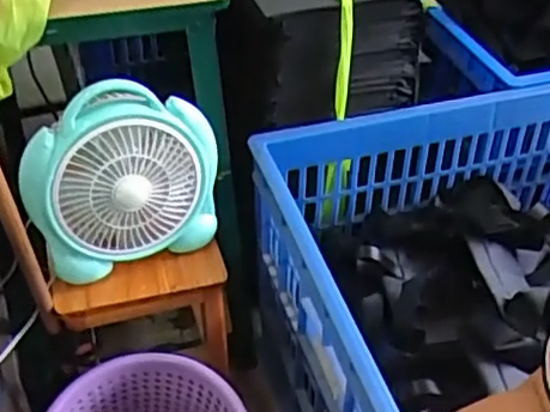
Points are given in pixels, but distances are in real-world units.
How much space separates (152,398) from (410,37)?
0.679 meters

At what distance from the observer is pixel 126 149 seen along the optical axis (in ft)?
2.854

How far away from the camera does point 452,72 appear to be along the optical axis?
53.33 inches

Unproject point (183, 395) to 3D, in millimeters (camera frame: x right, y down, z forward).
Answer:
(-131, 273, 1062)

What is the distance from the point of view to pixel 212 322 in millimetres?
1034

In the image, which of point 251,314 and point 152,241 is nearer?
point 152,241

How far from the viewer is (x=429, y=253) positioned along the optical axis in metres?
1.139

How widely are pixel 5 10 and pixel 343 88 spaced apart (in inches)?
21.61

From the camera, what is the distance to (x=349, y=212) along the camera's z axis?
1.210m

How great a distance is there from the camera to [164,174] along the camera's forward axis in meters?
0.906

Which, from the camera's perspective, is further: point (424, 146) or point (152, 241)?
point (424, 146)

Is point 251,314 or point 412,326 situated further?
point 251,314

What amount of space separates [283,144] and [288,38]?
152mm

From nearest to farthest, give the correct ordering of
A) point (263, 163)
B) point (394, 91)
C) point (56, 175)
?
point (56, 175)
point (263, 163)
point (394, 91)

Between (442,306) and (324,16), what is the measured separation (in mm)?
447

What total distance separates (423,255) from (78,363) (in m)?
0.533

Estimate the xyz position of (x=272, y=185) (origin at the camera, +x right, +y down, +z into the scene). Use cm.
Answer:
(-0.3, -2.9, 102.7)

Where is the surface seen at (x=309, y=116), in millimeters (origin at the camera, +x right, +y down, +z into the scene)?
(55, -142, 1179)

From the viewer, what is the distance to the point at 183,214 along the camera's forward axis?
95.4 centimetres

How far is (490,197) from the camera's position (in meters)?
1.241

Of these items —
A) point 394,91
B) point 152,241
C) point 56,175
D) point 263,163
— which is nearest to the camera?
point 56,175

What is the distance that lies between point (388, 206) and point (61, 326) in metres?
0.591

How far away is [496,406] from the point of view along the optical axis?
1.303ft
